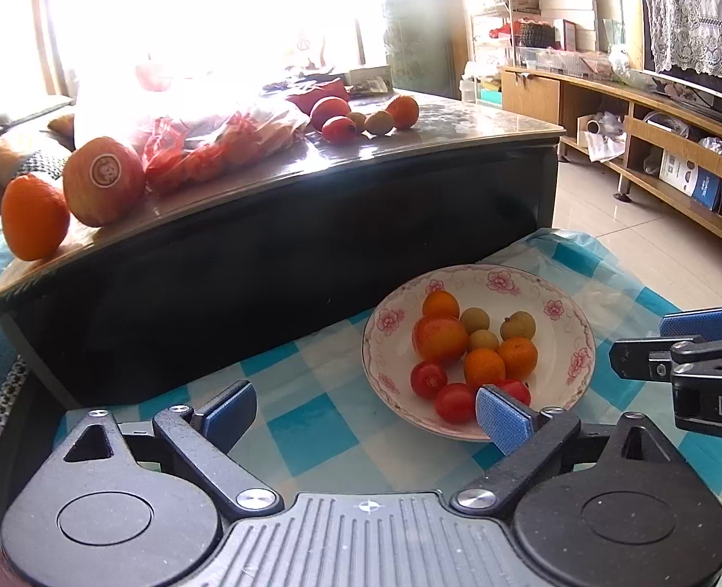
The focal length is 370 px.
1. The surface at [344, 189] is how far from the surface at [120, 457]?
9.9 in.
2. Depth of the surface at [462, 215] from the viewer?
13.3 in.
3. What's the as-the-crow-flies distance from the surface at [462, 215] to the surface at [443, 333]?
5.4 in.
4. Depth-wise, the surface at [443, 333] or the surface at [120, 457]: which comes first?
The surface at [120, 457].
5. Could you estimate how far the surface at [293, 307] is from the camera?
12.6 in.
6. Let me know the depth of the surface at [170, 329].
11.5 in.
